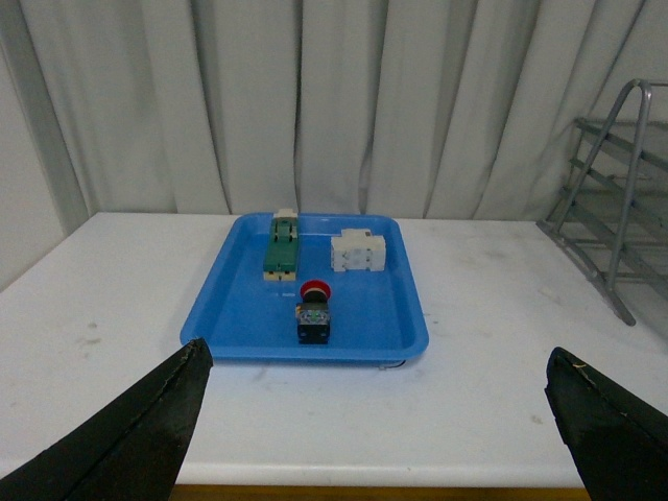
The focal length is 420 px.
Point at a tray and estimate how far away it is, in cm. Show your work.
Pixel: (235, 303)
Edge pixels: (203, 284), (416, 292)
Size in pixels = √((416 - 203)² + (292 - 284)²) = 213 px
Physical size ≈ 26.1 cm
Distance = focal length · physical size / size in pixels = 420 · 26.1 / 213 = 51.5 cm
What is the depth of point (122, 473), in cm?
6.8
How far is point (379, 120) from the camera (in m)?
0.65
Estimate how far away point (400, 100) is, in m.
0.63
